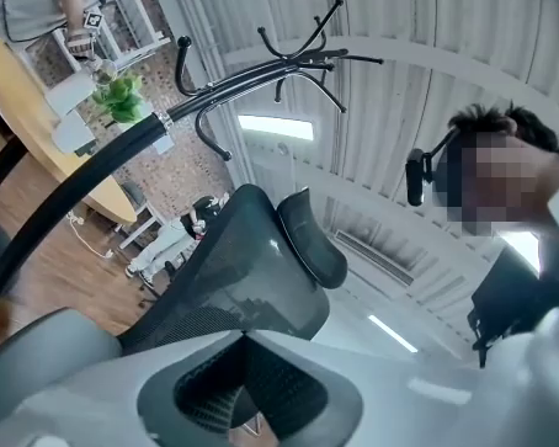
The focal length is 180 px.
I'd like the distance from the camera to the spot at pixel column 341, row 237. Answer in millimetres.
approximately 2760 mm
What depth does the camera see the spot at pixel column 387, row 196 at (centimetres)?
approximately 211.6 cm
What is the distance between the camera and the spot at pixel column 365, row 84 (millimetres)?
approximately 1464 mm
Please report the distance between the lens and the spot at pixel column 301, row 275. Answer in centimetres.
approximately 51.2 cm
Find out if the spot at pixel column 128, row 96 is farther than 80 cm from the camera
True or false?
false
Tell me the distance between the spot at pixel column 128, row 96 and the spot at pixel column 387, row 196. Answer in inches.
approximately 95.3 in
